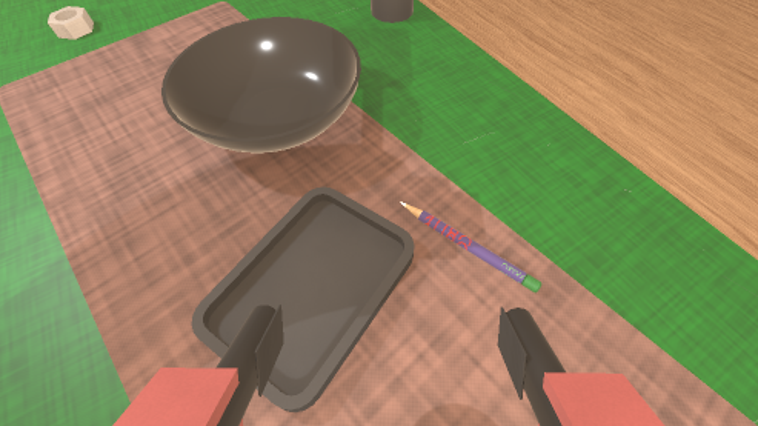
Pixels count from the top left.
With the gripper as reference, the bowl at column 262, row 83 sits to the left.
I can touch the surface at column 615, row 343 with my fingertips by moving 12.7cm to the right, 5.4cm down and 6.5cm forward.
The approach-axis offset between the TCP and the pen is 10.2cm.
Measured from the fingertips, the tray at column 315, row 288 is 10.3cm away.
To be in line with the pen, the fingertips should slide 5.4cm to the right.
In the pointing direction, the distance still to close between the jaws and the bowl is 23.2cm.
